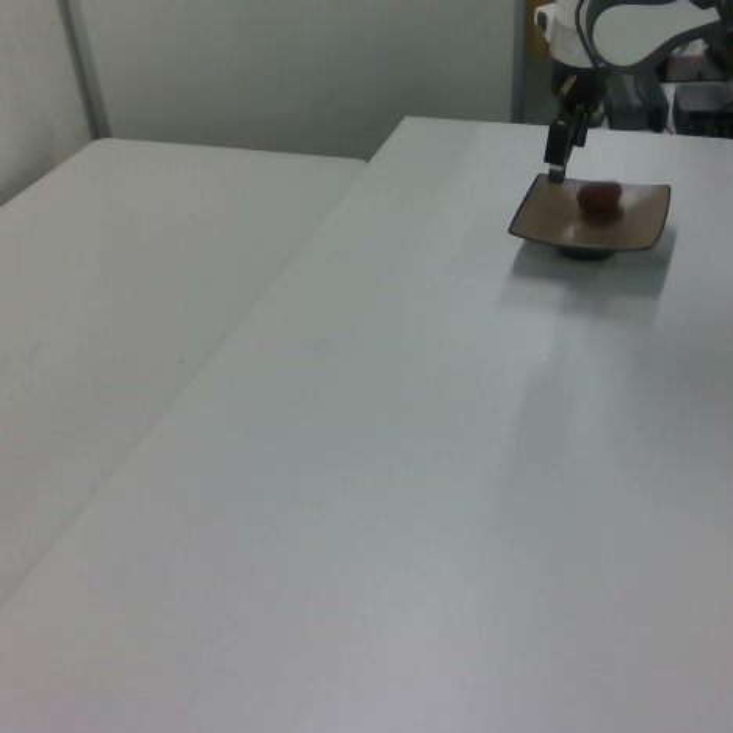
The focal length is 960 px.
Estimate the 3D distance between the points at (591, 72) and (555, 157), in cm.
11.6
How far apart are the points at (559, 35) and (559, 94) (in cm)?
8.3
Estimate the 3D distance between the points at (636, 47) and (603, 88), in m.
0.196
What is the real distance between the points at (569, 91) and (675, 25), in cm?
23.0
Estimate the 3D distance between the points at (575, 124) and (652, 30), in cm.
24.9
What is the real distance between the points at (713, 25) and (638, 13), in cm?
7.7
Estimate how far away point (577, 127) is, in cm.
125.9
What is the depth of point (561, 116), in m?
1.243
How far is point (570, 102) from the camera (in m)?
1.226
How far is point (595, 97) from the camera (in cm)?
122.1
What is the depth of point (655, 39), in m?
1.012
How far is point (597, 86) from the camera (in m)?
1.209
